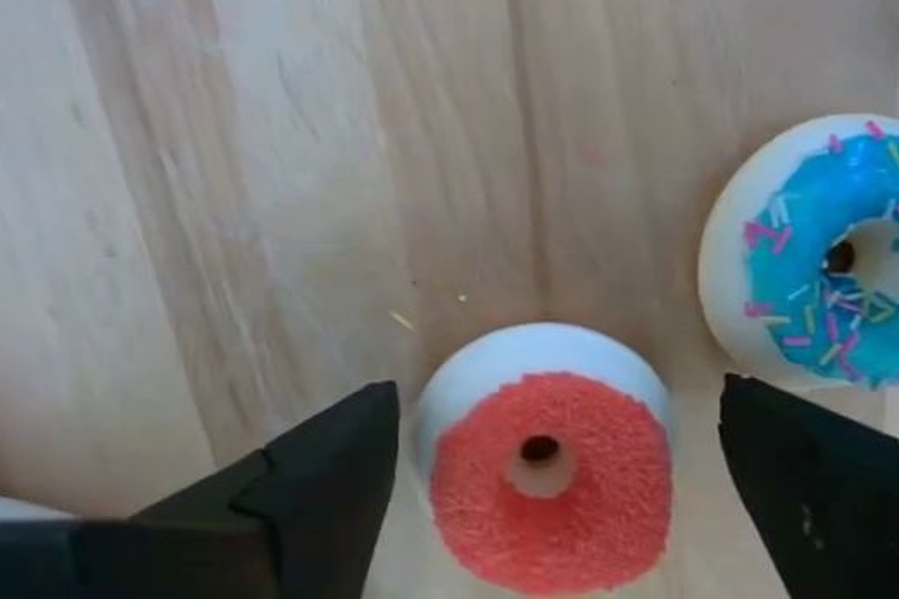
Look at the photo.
Give me the side offset to the tiny blue donut seen at (880,237), measured from the fingertips.
A) right by 5.2 centimeters B) left by 5.2 centimeters
A
How far is the tiny red donut seen at (570,544) from my fingertips?
A) 6.4 centimeters B) 4.3 centimeters C) 2.9 centimeters
C
